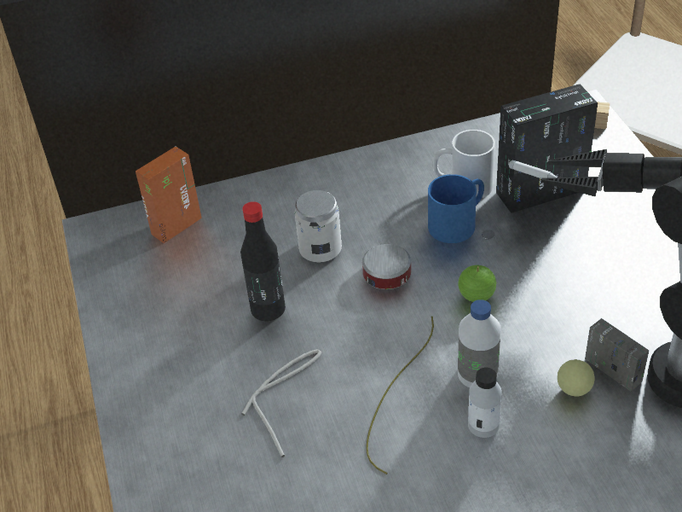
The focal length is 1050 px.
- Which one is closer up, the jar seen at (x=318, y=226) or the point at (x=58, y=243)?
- The jar seen at (x=318, y=226).
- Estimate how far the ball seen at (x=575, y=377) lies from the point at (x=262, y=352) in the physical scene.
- 0.51 meters.
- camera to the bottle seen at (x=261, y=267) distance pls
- 1.70 meters.
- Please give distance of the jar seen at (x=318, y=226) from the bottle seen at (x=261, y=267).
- 0.16 meters.
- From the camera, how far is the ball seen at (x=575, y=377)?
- 1.60 meters.
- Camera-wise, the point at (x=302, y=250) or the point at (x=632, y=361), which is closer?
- The point at (x=632, y=361).
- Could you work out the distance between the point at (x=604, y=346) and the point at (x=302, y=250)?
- 0.56 meters.
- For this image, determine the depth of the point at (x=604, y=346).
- 1.63 meters.
